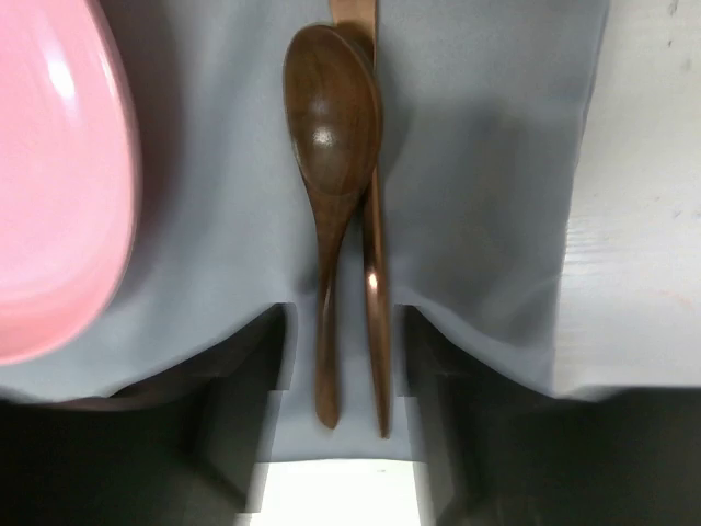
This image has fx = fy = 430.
By my estimate, pixel (x=404, y=347) is 135 mm from the camera.
Seen from the camera, pixel (x=439, y=19) lies at a depth of 119 mm.
Seen from the camera, pixel (x=391, y=489) lies at a depth of 223 mm.
The distance from the camera to pixel (x=633, y=233) is 146 mm.
